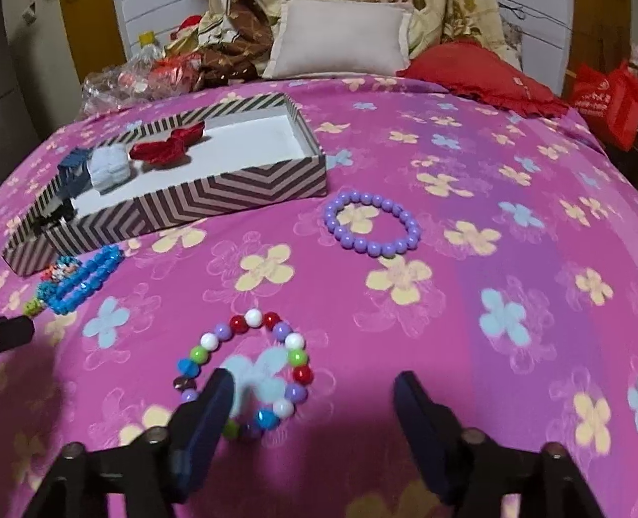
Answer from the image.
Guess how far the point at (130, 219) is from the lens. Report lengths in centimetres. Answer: About 20.6 cm
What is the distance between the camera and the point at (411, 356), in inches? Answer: About 5.6 in
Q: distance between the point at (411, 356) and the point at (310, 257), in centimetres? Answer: About 8.9 cm
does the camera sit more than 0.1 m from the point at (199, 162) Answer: Yes
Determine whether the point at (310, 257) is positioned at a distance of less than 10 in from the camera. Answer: Yes
